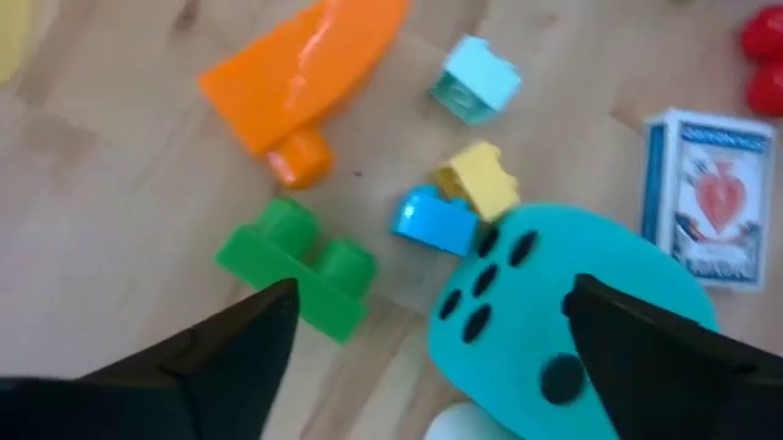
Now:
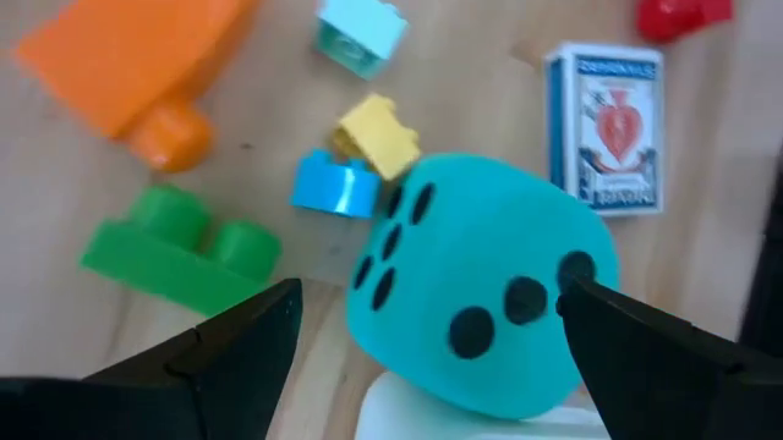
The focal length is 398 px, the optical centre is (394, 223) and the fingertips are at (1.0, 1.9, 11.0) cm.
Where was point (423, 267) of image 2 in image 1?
[522, 308]
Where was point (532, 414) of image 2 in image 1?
out of view
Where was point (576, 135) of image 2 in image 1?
[674, 200]
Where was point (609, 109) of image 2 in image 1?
[712, 178]
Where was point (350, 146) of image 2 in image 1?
[452, 185]
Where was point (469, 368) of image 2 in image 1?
[556, 414]
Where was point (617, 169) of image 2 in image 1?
[714, 239]
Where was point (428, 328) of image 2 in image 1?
[521, 369]
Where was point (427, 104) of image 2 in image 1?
[527, 154]
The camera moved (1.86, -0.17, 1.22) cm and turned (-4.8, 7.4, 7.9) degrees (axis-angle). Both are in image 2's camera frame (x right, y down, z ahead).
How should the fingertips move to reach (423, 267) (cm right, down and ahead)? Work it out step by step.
Same point in image 1: (522, 308)
Lens distortion: small
Without the rotation = (522, 308) rotated by (4.8, -7.4, -7.9) degrees = (474, 257)
Parallax in x = 474 − 423 = 51 px
Pixels from centre = 474 − 394 = 80 px
Depth = (focal length × move right − pixels from centre × move ahead) ÷ parallax = (398 × 1.86 − 80 × 1.22) ÷ 51 = (740.28 − 97.6) ÷ 51 = 642.68 ÷ 51 = 12.6 cm
Right of the camera = (x − centre x) × depth ÷ focal length = (423 − 394) × 12.6 ÷ 398 = 0.9 cm
Down from the camera = (y − centre y) × depth ÷ focal length = (267 − 223) × 12.6 ÷ 398 = 1.4 cm
Offset = (right, down, depth) − fingertips = (0.9, 1.4, 12.6) − (1.0, 1.9, 11.0) = (-0.1, -0.5, 1.6) cm
Between the fingers? no
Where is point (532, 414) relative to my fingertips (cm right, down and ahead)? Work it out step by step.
Same point in image 1: out of view, so can't triangulate
Depth by eye ≈ 13.4 cm
Right of the camera = (x − centre x) × depth ÷ focal length = (532 − 394) × 13.4 ÷ 398 = 4.6 cm
Down from the camera = (y − centre y) × depth ÷ focal length = (414 − 223) × 13.4 ÷ 398 = 6.4 cm
Offset = (right, down, depth) − fingertips = (4.6, 6.4, 13.4) − (1.0, 1.9, 11.0) = (3.6, 4.5, 2.4) cm
Between the fingers? no
